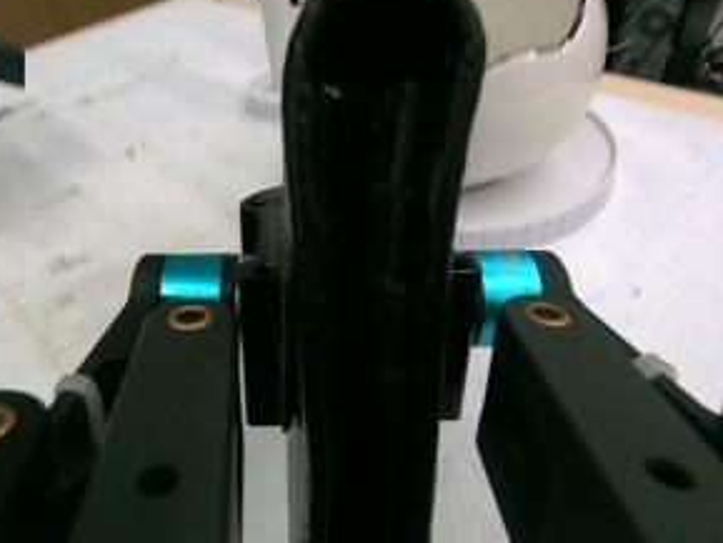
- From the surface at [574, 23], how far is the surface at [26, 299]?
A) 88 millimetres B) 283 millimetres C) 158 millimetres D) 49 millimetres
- B) 283 millimetres
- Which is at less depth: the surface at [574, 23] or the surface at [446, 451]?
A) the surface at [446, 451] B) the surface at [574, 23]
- A) the surface at [446, 451]
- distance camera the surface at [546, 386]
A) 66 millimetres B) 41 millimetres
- A) 66 millimetres
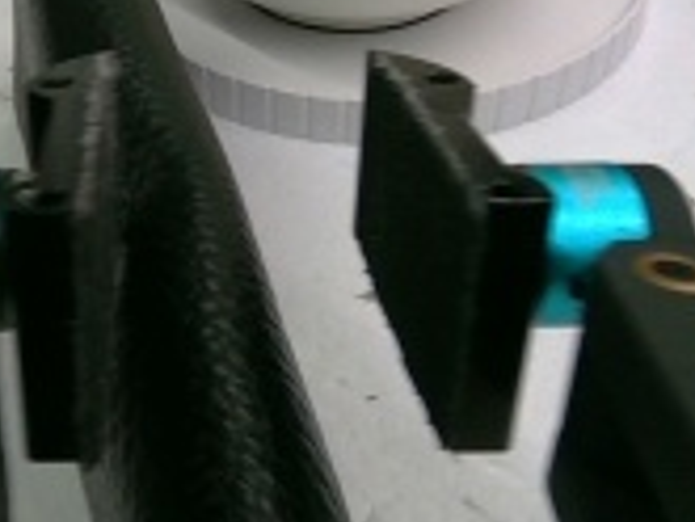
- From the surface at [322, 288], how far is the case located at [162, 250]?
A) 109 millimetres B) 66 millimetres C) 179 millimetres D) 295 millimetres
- A) 109 millimetres
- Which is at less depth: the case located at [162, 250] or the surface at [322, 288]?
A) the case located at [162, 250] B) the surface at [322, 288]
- A) the case located at [162, 250]
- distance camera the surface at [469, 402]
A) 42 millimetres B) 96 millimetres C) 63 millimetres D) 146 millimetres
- B) 96 millimetres
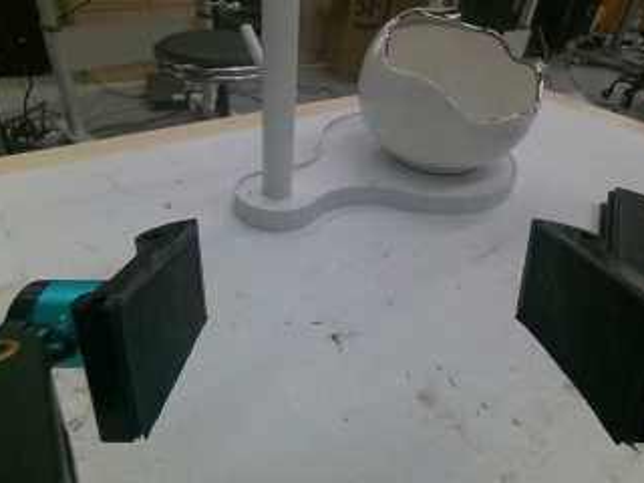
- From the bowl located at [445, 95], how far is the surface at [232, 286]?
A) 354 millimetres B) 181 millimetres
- B) 181 millimetres
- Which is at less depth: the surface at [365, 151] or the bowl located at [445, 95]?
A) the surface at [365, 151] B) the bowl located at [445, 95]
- B) the bowl located at [445, 95]
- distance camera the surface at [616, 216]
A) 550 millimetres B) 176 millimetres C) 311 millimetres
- C) 311 millimetres
